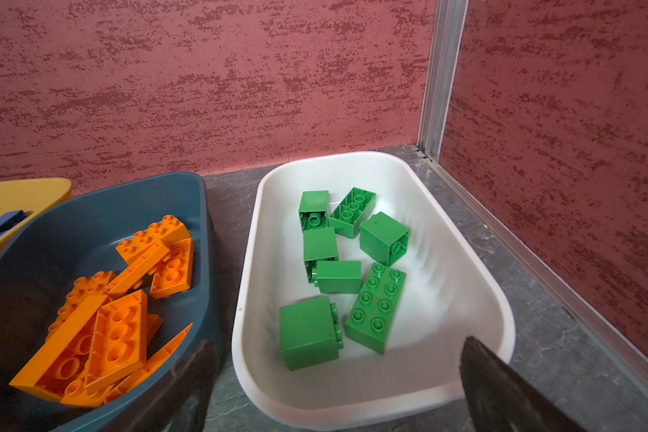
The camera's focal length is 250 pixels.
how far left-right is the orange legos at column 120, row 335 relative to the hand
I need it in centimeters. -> 16.5 centimeters to the left to line up with the orange legos at column 120, row 335.
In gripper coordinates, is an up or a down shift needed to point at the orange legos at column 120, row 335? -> In the tool frame, the vertical direction toward the orange legos at column 120, row 335 is down.
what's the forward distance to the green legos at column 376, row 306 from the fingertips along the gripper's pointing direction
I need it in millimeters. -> Looks like 84 millimeters.
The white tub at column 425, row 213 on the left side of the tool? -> no
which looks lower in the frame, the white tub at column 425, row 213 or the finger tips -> In the frame, the finger tips appear lower than the white tub at column 425, row 213.
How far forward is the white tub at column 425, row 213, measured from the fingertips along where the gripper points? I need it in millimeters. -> Around 144 millimeters forward.
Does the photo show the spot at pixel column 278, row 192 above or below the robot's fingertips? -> The spot at pixel column 278, row 192 appears above the robot's fingertips in the photo.
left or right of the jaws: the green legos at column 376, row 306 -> Pretty sure it's right.
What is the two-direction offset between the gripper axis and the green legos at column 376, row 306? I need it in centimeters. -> To center the green legos at column 376, row 306 on the tool axis, the gripper moves 3.5 centimeters to the right and 6.4 centimeters down.
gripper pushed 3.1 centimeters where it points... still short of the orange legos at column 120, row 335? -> yes
